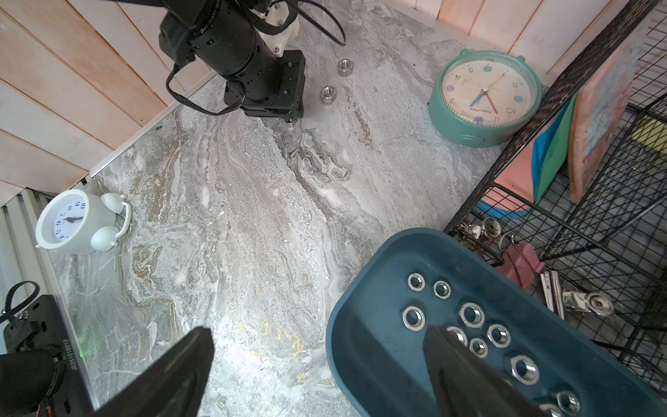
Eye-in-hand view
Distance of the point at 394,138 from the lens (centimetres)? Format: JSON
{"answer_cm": 34.5}
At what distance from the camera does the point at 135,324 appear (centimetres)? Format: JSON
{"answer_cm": 31.1}
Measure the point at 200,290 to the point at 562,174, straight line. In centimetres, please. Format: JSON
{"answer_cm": 48.7}
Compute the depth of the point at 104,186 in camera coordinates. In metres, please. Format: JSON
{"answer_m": 0.394}
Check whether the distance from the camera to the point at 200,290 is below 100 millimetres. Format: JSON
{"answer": false}
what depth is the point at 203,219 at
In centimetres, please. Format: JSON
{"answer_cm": 34.7}
